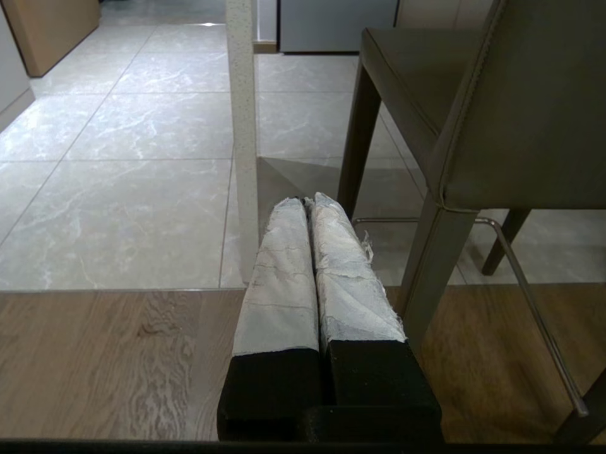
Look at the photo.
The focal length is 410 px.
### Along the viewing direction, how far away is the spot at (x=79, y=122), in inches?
Depth: 60.5 inches.

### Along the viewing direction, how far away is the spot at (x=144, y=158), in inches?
Depth: 53.8 inches.

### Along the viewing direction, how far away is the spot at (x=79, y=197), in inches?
Depth: 46.3 inches.

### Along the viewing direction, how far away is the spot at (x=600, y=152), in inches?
Depth: 13.7 inches.

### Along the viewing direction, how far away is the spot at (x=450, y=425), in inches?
Depth: 29.8 inches.

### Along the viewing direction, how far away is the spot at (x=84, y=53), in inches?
Depth: 84.3 inches.

